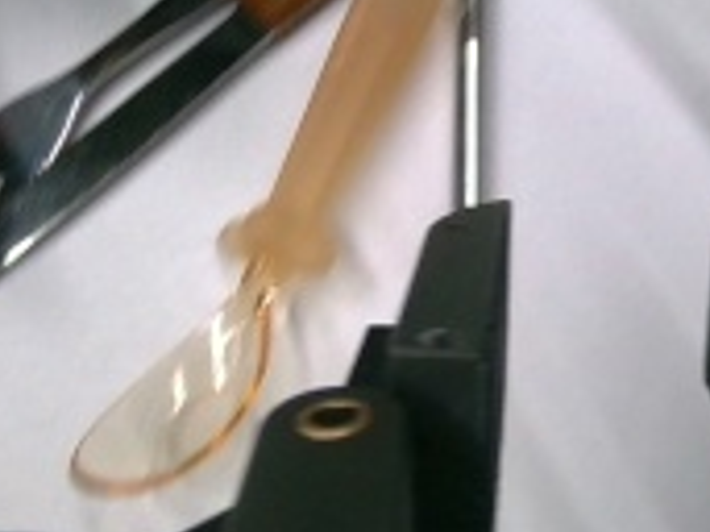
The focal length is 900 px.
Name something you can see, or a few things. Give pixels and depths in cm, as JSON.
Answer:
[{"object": "amber spoon", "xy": [271, 255], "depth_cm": 18.1}, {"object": "metal chopstick", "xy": [467, 60], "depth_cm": 19.6}]

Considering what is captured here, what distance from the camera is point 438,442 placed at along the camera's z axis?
0.248 feet

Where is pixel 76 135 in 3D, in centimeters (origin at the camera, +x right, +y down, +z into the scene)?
(-6.1, -3.0, 21.6)

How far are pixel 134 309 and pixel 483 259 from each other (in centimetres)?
11.9

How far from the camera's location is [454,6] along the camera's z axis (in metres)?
0.207

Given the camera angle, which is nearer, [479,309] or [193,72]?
[479,309]

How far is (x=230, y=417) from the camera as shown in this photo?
178 millimetres

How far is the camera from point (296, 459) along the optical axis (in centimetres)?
6.8

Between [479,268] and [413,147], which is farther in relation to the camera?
[413,147]

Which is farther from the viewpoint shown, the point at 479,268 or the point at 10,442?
the point at 10,442

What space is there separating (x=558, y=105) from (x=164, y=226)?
88mm

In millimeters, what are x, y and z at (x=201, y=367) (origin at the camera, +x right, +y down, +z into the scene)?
(-28, 19, 184)

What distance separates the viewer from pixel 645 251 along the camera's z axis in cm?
17.0

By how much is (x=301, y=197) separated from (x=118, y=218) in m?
0.043

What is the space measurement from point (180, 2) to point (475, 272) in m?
0.158

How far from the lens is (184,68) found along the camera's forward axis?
21.3 cm

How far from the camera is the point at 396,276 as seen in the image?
0.597 feet

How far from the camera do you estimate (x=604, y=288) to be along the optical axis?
169 mm
